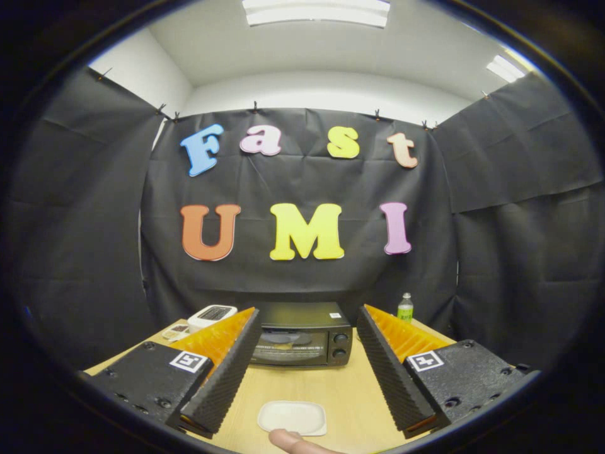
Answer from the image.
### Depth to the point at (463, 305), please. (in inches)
around 32.5 in

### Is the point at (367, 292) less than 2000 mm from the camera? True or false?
true

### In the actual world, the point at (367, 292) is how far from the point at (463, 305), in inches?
around 24.9 in

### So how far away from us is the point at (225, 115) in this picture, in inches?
around 43.6 in

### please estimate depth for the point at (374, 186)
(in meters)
around 1.057 m

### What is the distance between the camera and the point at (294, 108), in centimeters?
around 114.4 cm

